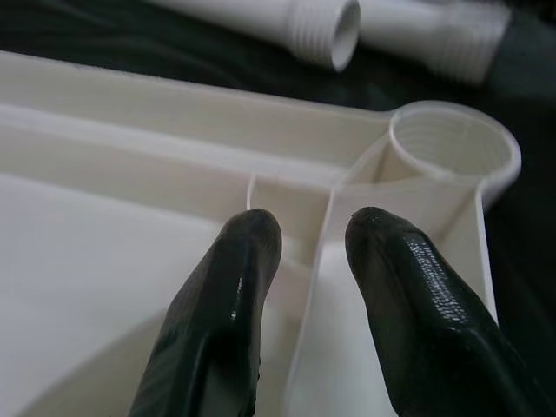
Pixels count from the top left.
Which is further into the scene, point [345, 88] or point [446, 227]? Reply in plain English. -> Point [345, 88] lies farther out.
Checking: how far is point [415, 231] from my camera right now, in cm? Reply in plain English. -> Depth: 7.5 cm.
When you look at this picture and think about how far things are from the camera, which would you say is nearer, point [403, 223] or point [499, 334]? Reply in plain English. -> Point [499, 334] is closest.
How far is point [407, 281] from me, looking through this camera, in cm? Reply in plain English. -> Roughly 6.4 cm from the viewpoint.
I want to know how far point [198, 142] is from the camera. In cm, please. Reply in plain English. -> Close to 18.4 cm.
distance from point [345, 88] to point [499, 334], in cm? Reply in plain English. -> I get 21.9 cm.
